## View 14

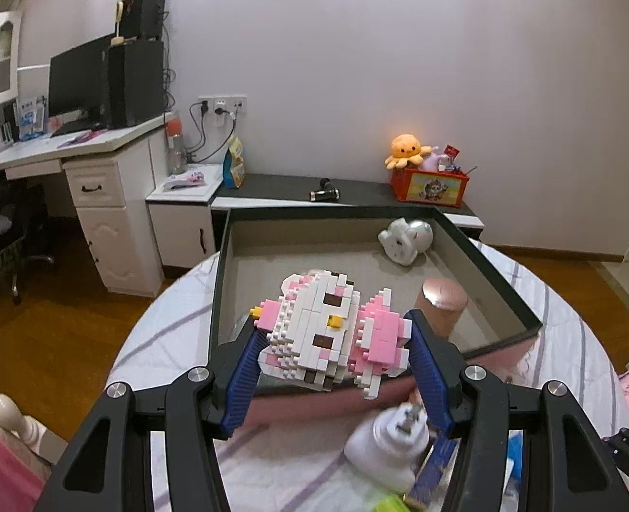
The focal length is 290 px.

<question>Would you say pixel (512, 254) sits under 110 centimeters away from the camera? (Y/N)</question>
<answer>N</answer>
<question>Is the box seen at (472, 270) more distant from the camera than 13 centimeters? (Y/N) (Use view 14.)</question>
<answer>Y</answer>
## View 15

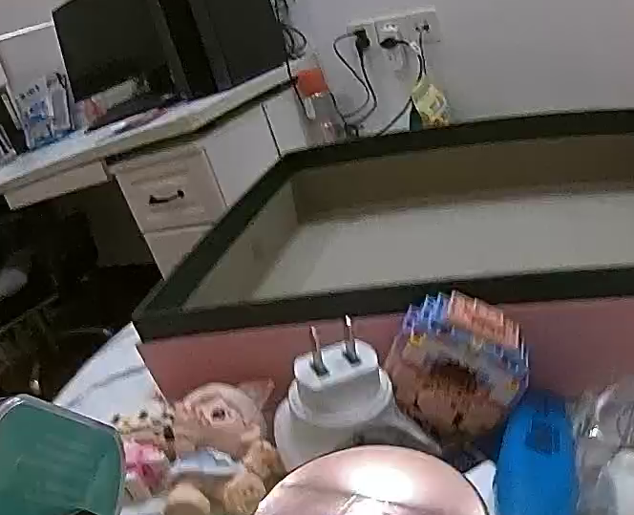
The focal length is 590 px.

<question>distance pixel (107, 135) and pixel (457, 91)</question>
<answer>approx 91.5 centimeters</answer>
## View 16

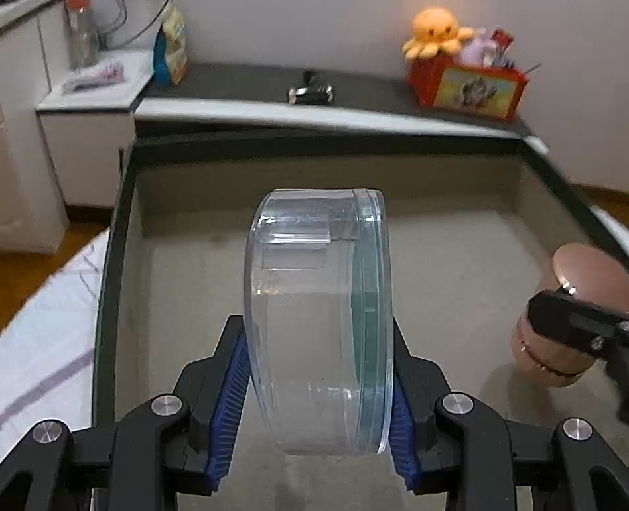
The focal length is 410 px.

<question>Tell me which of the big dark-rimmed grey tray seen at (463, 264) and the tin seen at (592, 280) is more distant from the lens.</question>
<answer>The big dark-rimmed grey tray, it's more distant.</answer>
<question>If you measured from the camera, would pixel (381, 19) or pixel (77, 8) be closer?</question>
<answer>Pixel (77, 8), it seems.</answer>
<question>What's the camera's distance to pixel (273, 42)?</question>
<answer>The camera is 114.7 centimeters from pixel (273, 42).</answer>
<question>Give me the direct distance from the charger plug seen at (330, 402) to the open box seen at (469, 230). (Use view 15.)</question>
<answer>My estimate is 21.1 centimeters.</answer>
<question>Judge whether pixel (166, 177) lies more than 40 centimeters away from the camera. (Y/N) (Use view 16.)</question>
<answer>N</answer>
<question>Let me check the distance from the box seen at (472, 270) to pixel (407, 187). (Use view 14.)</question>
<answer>99.2 centimeters or so.</answer>
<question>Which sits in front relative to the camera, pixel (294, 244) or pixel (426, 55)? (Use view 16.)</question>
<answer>pixel (294, 244)</answer>
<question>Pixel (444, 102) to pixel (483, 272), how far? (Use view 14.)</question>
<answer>Estimated: 124.0 centimeters.</answer>
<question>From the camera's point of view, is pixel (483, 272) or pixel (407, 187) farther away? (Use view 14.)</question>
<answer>Probably pixel (407, 187).</answer>
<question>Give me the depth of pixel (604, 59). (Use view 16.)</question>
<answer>That's 114.0 centimeters.</answer>
